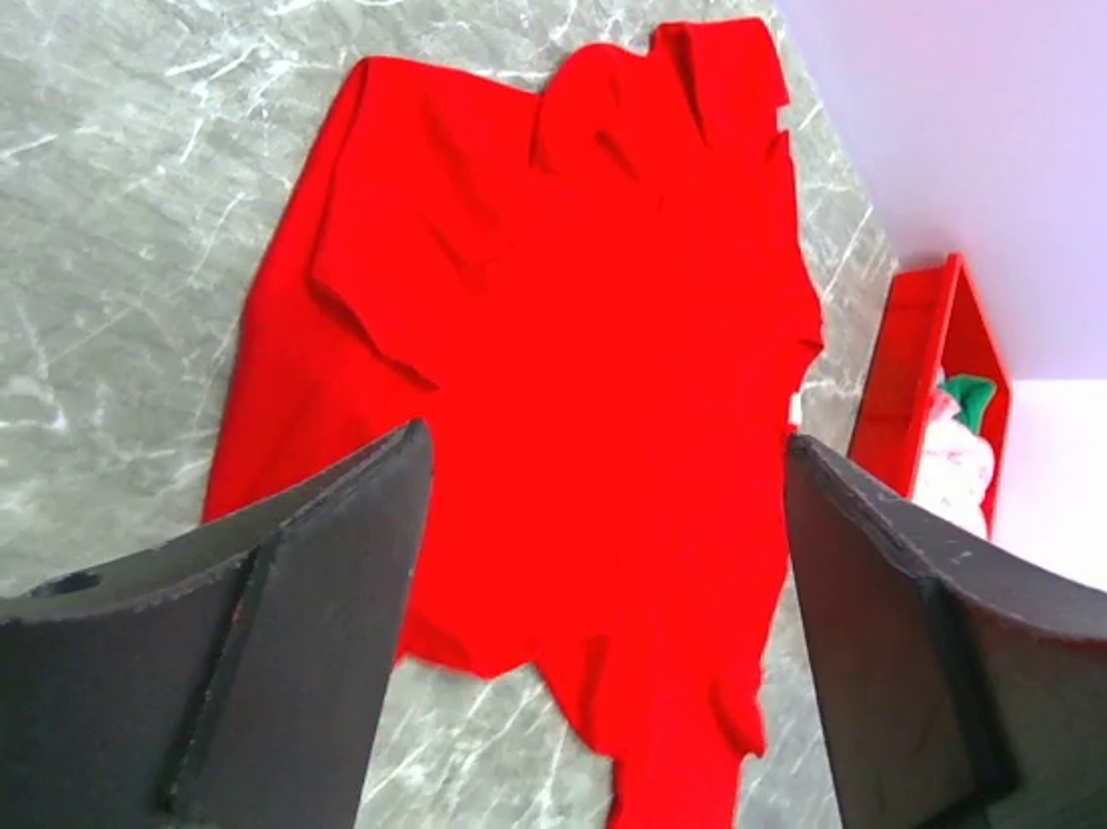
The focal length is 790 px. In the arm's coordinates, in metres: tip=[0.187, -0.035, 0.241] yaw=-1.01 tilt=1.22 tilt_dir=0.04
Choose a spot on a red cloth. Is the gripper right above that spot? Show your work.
Red cloth: at (557, 277)
Spot straight below the gripper: (120, 421)
Error right in the image ~ 0.222 m
Error up in the image ~ 0.085 m
Image right, in the arm's axes = (cos(yaw), sin(yaw)) = (cos(-1.01), sin(-1.01)) = (0.532, -0.847)
Image up, in the arm's axes = (-sin(yaw), cos(yaw)) = (0.847, 0.532)
Move = error right * image right + error up * image up = 0.222 * (0.532, -0.847) + 0.085 * (0.847, 0.532) = (0.190, -0.143) m
Goal = tip + move = (0.187, -0.035) + (0.190, -0.143) = (0.377, -0.178) m
Length of the move = sqrt(0.190**2 + (-0.143)**2) = 0.238 m
Lined up (within 0.02 m)? 0.238 >= 0.02, so no
